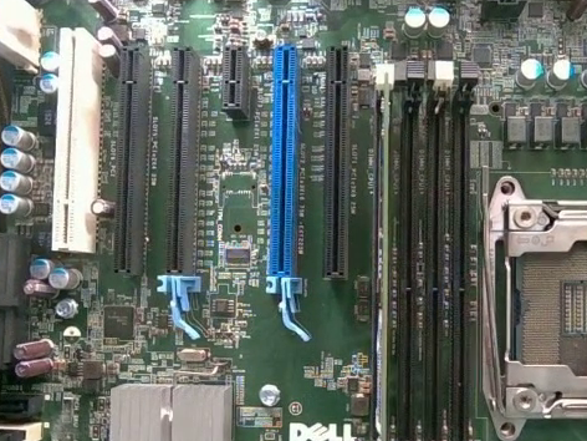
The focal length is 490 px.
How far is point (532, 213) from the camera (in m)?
0.19
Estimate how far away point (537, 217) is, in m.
0.19
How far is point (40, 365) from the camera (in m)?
0.19
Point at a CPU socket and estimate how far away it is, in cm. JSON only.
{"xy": [581, 289], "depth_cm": 19.2}
